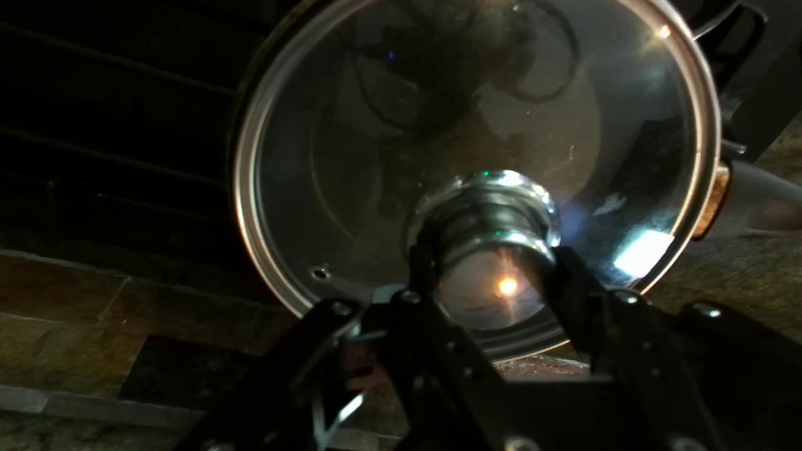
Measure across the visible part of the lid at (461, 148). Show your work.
Actual size ≈ 17.2 cm
Opposite edges: (236, 161), (718, 135)
Apparent size = √((718 - 236)² + (161 - 135)²) = 483 px
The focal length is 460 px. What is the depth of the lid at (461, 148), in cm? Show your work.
Distance = focal length × actual size / apparent size = 460 × 17.2 / 483 = 16.4 cm
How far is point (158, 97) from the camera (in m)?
0.218
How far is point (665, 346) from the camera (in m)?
0.097
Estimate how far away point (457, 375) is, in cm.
8.8
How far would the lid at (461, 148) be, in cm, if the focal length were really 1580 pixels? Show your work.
Distance = focal length × actual size / apparent size = 1580 × 17.2 / 483 = 56.3 cm
